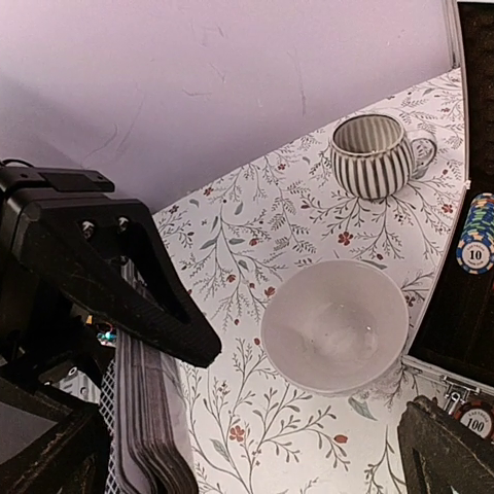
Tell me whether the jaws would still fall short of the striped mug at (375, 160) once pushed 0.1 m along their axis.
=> Yes
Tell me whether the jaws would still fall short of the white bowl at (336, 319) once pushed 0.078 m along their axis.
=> Yes
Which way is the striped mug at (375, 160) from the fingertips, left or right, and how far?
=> Right: 13.3 cm
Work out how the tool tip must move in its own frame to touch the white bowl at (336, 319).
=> Right: 7.8 cm, then down: 10.5 cm, then forward: 18.8 cm
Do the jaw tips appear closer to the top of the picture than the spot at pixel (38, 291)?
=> No
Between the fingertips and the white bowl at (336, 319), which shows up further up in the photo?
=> The white bowl at (336, 319)
